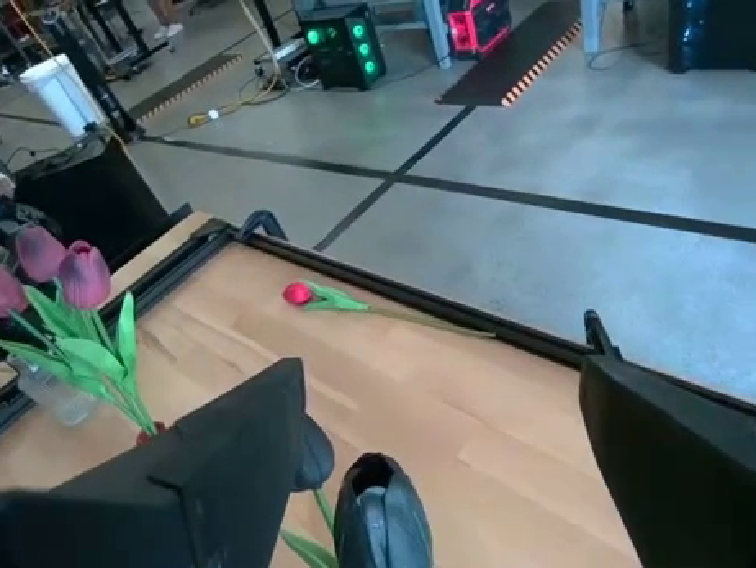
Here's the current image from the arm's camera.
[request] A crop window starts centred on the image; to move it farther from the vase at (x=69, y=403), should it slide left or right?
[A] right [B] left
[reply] A
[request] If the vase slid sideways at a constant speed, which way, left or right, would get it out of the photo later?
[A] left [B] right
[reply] B
